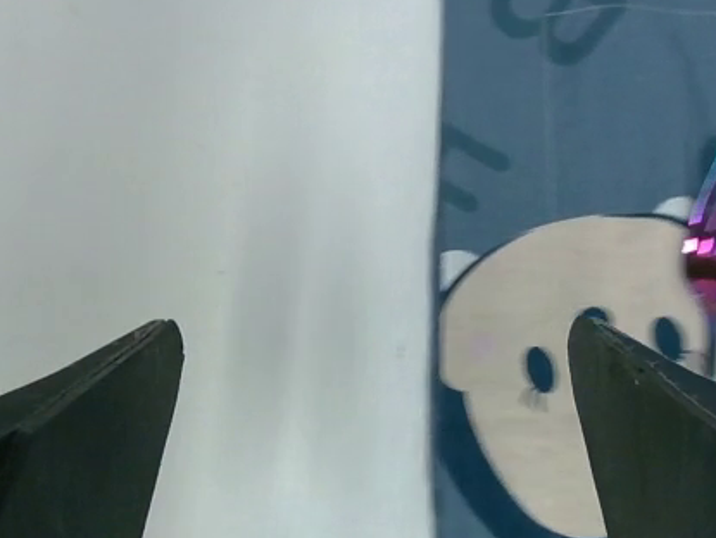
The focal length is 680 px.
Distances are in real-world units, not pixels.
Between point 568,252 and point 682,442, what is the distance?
0.20 meters

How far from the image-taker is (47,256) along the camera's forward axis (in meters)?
0.30

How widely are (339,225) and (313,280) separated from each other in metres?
0.03

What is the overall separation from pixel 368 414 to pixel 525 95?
6.18 inches

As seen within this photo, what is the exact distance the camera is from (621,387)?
11.7cm

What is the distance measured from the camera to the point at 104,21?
0.32 meters

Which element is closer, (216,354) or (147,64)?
(216,354)

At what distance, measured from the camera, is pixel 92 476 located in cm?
10.6

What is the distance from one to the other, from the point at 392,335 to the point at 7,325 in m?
0.17

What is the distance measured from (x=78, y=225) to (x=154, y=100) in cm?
6.7

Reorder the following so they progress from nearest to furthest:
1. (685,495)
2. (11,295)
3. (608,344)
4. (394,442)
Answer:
(685,495) < (608,344) < (394,442) < (11,295)

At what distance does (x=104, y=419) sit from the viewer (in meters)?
0.11

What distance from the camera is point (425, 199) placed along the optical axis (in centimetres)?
29.6

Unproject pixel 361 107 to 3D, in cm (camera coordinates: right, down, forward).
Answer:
(0.2, -7.4, 30.6)

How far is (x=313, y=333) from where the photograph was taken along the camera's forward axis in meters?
0.29

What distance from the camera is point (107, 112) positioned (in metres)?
0.32

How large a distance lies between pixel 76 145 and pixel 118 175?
2.6 centimetres

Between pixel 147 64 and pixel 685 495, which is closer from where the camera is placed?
pixel 685 495

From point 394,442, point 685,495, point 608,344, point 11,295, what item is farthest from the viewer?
point 11,295

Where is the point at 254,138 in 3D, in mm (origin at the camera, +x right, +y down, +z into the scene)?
(-47, -59, 307)

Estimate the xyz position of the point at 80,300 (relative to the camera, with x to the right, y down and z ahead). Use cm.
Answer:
(-12.4, 1.4, 30.1)

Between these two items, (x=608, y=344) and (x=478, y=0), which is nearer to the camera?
(x=608, y=344)

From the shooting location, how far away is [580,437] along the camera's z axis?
0.901ft
